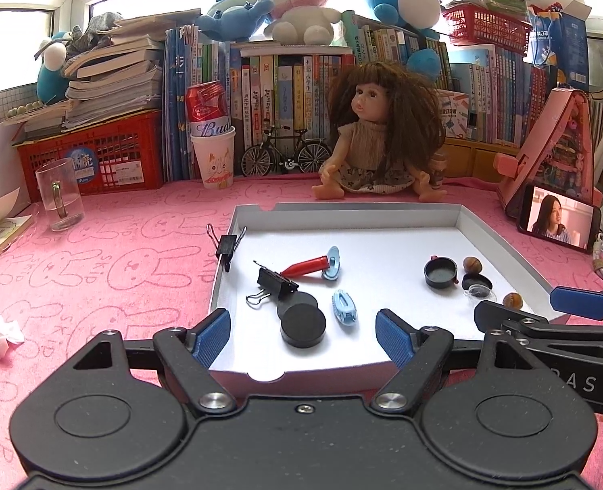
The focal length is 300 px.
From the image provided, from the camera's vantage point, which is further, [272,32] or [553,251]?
[272,32]

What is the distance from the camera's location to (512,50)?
1.514ft

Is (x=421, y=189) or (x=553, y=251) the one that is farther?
(x=421, y=189)

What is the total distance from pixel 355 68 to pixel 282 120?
0.595 feet

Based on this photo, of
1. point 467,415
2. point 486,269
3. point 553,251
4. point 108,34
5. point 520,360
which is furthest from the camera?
point 108,34

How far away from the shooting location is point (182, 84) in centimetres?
45.2

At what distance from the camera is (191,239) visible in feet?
1.156

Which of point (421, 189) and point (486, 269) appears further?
point (421, 189)

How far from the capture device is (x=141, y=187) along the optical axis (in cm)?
51.6

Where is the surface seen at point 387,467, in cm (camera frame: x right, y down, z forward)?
(1.5, 3.9, 4.0)

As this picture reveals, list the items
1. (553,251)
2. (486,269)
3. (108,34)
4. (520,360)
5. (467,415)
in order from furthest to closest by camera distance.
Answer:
(108,34) > (553,251) > (486,269) > (520,360) > (467,415)

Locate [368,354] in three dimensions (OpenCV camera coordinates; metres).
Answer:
(0.049, 0.080, 0.208)

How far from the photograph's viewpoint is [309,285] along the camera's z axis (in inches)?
10.80

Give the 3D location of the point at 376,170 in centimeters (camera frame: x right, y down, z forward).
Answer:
(12.3, -12.1, 47.3)

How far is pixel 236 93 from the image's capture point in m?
0.504

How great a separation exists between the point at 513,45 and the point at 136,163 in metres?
0.866

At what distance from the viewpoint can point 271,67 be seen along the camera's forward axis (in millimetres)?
489

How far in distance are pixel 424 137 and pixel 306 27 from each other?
0.320m

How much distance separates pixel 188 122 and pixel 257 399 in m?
0.488

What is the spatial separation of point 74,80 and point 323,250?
1.870 feet

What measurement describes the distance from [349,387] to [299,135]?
0.490m

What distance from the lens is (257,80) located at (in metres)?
0.500

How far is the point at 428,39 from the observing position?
486 mm
